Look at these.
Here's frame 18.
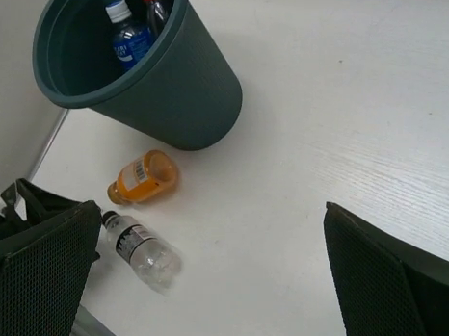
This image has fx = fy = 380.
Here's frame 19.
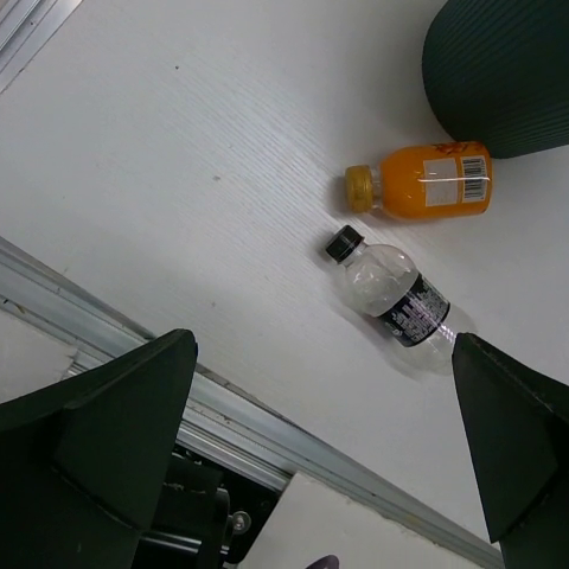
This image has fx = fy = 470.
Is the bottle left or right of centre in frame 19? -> right
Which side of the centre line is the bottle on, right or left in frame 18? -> left
